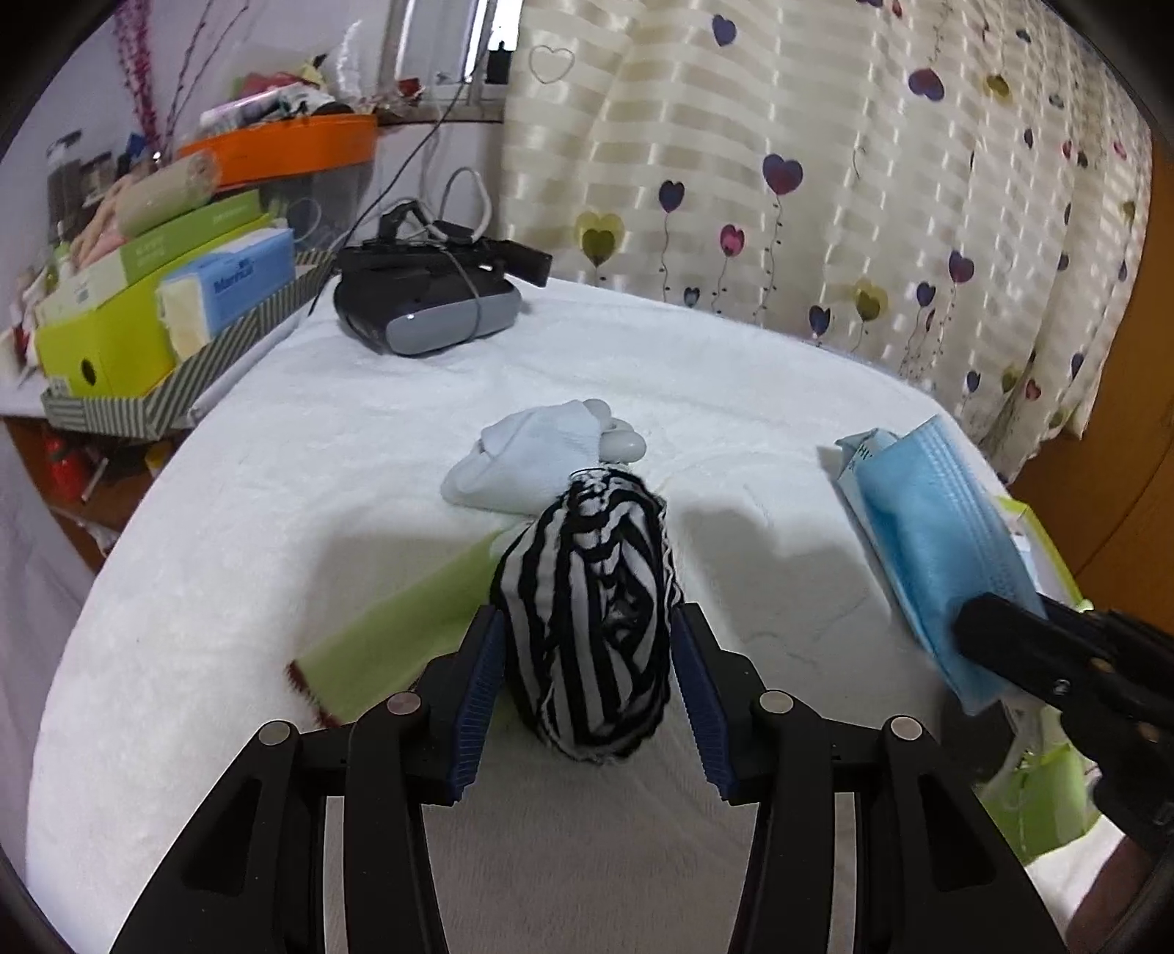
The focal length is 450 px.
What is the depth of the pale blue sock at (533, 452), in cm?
20.3
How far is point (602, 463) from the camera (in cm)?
20.8
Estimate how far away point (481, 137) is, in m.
0.492
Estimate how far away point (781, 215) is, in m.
0.535
